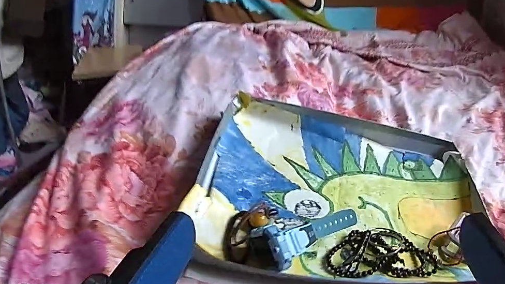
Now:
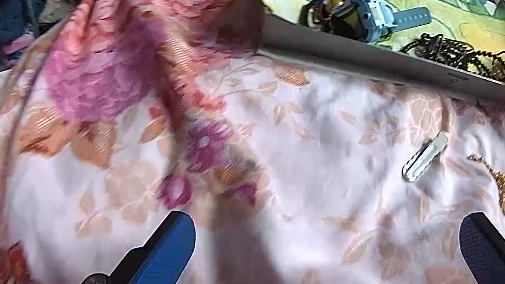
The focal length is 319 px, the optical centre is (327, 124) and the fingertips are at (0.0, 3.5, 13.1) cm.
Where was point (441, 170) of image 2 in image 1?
out of view
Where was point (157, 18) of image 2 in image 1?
[100, 232]
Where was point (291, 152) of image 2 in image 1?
out of view
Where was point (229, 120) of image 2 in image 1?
out of view
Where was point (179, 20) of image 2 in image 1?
[122, 229]
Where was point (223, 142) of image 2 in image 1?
out of view
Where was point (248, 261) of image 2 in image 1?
out of view
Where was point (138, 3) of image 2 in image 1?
[87, 206]
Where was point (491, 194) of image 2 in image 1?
out of view
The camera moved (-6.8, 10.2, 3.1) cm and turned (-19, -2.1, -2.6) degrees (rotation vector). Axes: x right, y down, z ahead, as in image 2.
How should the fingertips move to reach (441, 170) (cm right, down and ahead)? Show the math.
In image 1: out of view, so can't triangulate
Depth ≈ 23.2 cm
Right of the camera ≈ 8.7 cm
Down from the camera ≈ 3.5 cm
From the fingertips = (right, down, depth) - fingertips = (8.7, 3.5, 23.2) - (0.0, 3.5, 13.1) = (8.7, 0.0, 10.1) cm
Between the fingers? no
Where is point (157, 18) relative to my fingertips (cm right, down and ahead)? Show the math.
In image 1: (100, 232)
Lens distortion: too large to triangulate
Depth ≈ 23.5 cm
Right of the camera ≈ -14.7 cm
Down from the camera ≈ -9.1 cm
From the fingertips = (right, down, depth) - fingertips = (-14.7, -9.1, 23.5) - (0.0, 3.5, 13.1) = (-14.7, -12.6, 10.4) cm
Between the fingers? no
